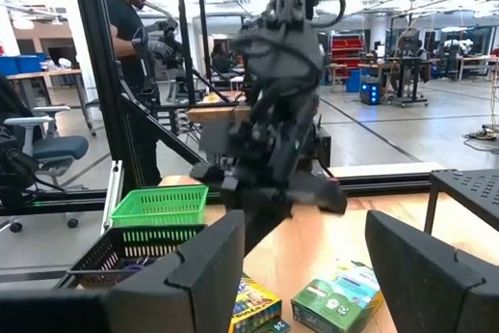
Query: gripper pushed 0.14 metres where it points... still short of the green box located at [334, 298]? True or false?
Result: True
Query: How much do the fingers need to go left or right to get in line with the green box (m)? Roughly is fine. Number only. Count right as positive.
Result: 0.05
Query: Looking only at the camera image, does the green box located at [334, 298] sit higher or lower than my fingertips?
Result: Lower
